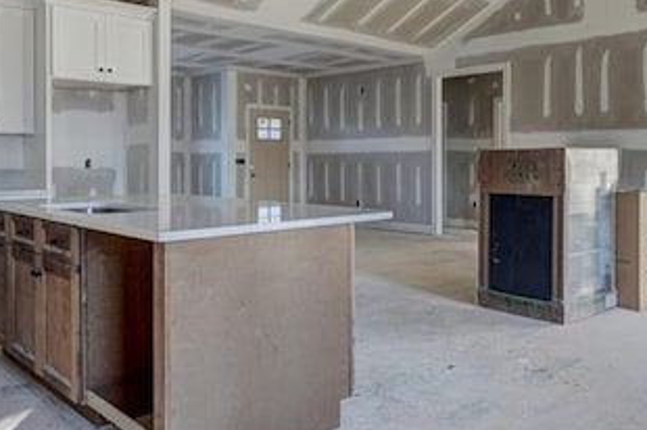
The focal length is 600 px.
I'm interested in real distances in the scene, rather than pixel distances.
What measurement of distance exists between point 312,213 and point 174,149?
813 cm

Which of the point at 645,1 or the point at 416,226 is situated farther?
the point at 416,226

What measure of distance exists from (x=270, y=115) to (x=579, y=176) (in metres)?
6.38

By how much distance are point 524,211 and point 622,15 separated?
374 cm

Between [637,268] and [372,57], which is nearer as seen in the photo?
[637,268]

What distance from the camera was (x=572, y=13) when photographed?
7223 millimetres

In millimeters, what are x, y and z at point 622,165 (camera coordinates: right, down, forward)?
(3401, -590, 7064)

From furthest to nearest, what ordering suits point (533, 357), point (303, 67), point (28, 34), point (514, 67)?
point (303, 67) > point (514, 67) > point (28, 34) > point (533, 357)

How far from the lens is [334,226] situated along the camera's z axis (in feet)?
8.28

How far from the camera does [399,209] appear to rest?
918 centimetres

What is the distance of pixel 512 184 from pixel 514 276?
2.23 ft

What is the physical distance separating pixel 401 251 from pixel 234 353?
5323 mm

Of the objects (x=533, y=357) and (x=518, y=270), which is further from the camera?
(x=518, y=270)

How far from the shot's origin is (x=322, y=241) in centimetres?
248

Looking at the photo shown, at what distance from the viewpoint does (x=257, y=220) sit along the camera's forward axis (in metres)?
2.27

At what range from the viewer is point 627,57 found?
22.5 ft

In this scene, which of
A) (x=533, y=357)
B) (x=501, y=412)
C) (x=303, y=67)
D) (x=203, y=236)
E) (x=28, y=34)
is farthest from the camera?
(x=303, y=67)

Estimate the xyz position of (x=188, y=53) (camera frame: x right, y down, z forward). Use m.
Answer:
(-1.92, -2.30, 8.22)

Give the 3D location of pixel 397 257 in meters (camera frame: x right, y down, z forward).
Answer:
(0.82, 0.46, 6.93)

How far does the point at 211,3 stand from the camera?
19.3ft

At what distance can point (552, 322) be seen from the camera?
435cm

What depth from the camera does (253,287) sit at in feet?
7.39

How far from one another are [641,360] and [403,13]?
5011 mm
